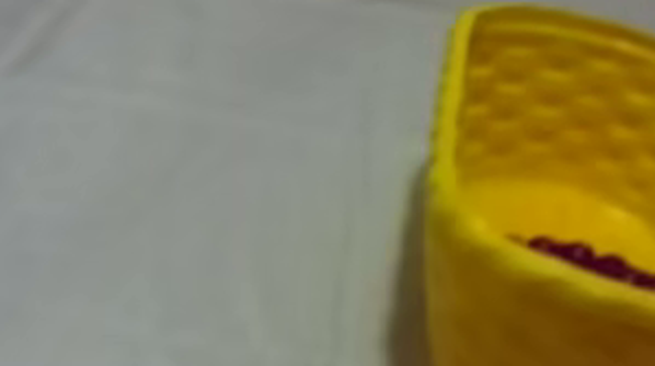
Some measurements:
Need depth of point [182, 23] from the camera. 585 millimeters
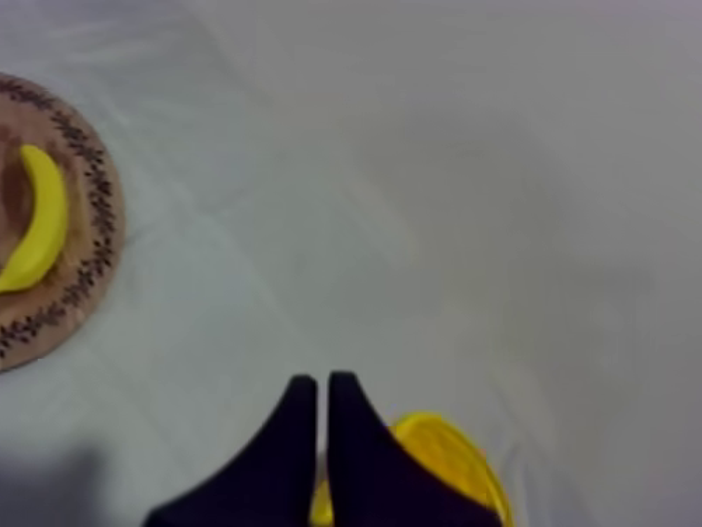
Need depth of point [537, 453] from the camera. 639 millimeters
